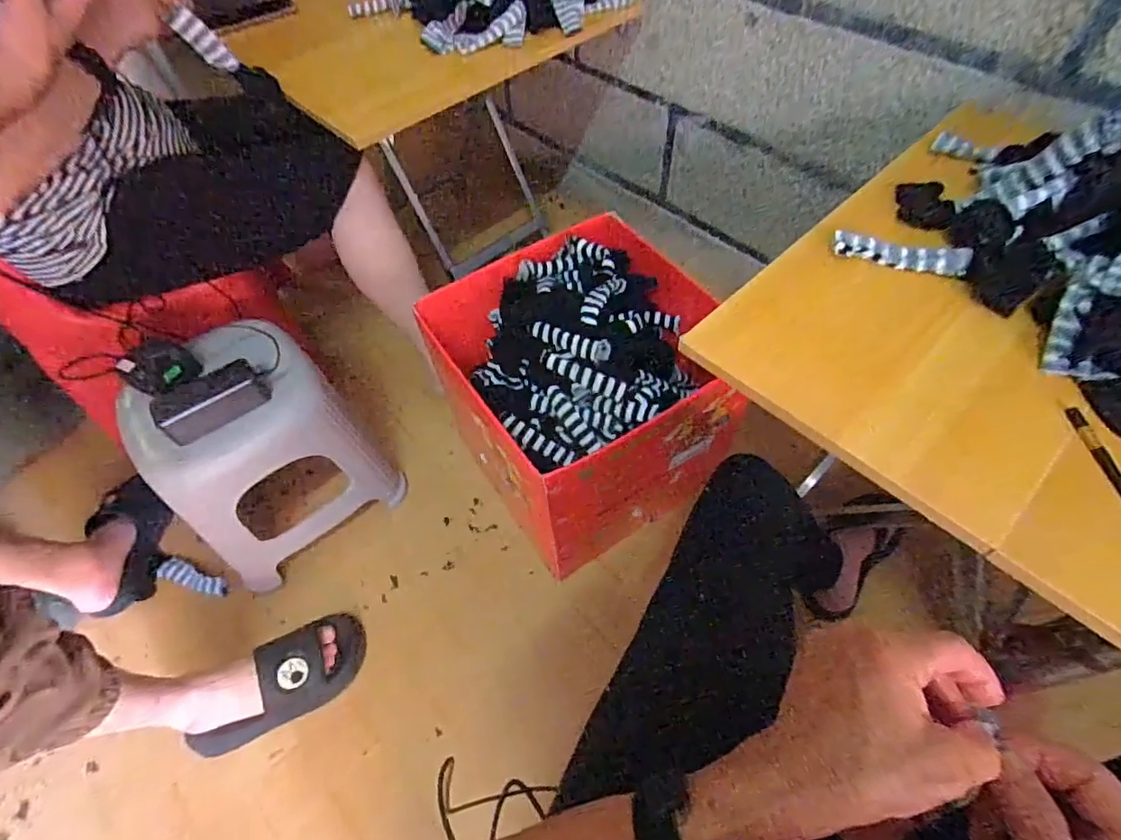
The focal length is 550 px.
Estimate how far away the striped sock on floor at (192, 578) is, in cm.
92.1
